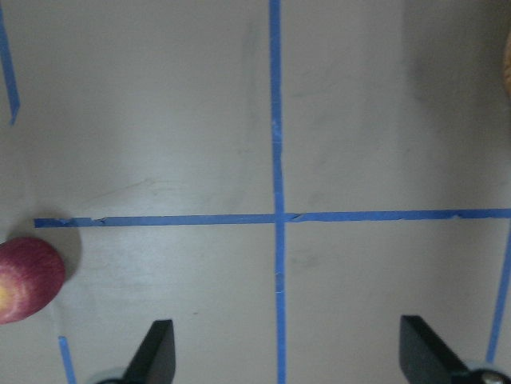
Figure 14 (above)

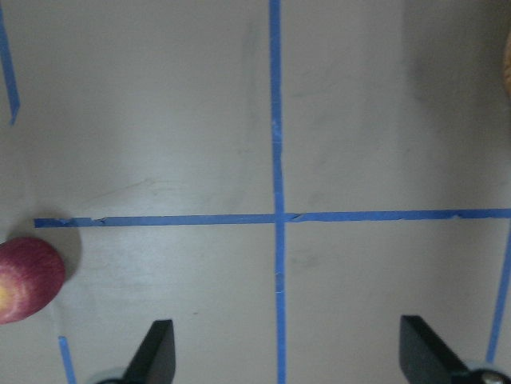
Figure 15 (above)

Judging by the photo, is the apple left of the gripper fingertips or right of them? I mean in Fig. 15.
left

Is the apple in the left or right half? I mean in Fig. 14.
left

